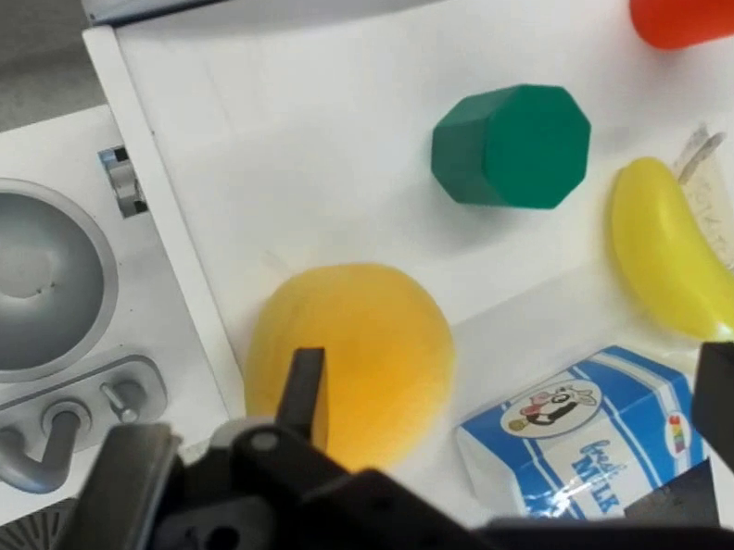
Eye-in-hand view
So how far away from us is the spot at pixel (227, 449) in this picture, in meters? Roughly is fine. 0.12 m
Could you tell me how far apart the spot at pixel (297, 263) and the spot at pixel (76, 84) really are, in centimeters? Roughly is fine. 86 cm
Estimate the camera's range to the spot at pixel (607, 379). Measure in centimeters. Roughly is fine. 25 cm
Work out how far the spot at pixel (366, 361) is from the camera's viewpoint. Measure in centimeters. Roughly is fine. 19 cm
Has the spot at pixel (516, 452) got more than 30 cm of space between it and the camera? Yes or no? no
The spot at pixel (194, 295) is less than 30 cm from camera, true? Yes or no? yes
